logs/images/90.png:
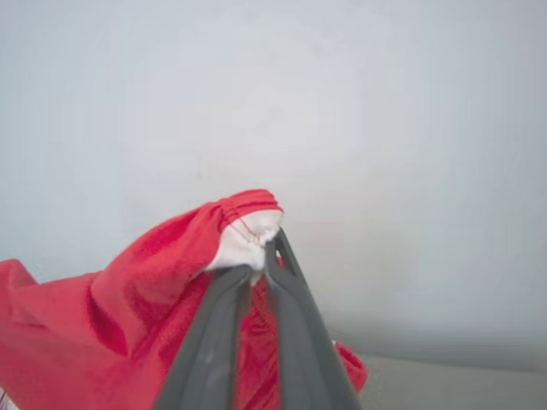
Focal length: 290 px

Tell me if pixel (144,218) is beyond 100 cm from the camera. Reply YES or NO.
NO
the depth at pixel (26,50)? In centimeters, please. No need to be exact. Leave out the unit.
38
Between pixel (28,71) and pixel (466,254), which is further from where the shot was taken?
pixel (28,71)
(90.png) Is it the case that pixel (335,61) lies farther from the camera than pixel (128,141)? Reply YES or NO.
NO
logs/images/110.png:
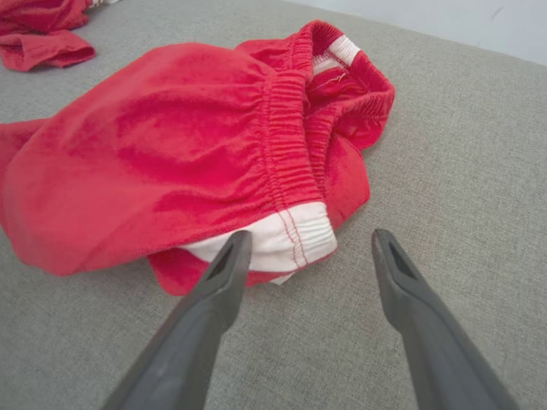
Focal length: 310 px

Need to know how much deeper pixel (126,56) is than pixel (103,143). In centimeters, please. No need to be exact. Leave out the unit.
14
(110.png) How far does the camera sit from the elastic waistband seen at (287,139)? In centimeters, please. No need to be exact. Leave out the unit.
12
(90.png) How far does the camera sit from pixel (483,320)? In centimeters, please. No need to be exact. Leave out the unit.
40
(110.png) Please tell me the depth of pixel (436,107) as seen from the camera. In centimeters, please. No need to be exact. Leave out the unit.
21
